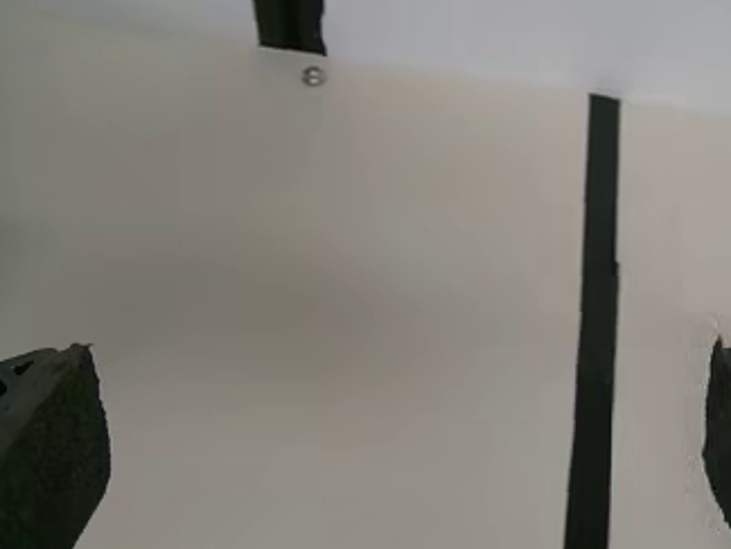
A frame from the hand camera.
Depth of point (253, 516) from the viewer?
0.383 metres
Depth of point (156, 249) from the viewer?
0.456 metres
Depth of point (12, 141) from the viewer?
0.492 metres
